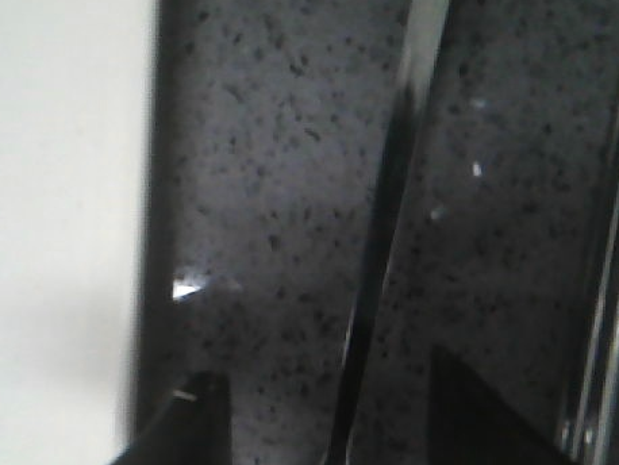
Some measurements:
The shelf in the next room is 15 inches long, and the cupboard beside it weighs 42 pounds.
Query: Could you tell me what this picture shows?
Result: It is a blurry close-up of a long, thin strip-like object, pale at one end and dark along the rest, against a dark speckled surface, with dark gripper tips at the bottom edge and a pale area on the left.
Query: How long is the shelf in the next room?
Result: 15 inches
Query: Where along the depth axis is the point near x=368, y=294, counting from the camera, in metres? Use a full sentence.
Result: The point near x=368, y=294 lies at roughly 0.150 meters from the camera.
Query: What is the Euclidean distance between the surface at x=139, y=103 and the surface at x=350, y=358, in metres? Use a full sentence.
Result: The vector from the surface at x=139, y=103 to the surface at x=350, y=358 has a length of 0.073 meters.
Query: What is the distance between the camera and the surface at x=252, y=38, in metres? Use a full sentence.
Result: The distance from the camera to the surface at x=252, y=38 is 0.146 meters.
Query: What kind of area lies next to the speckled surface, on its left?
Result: A plain pale, whitish area
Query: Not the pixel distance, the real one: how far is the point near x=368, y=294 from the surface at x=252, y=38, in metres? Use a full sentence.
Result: The surface at x=252, y=38 lies at a distance from the point near x=368, y=294 of about 0.062 meters.
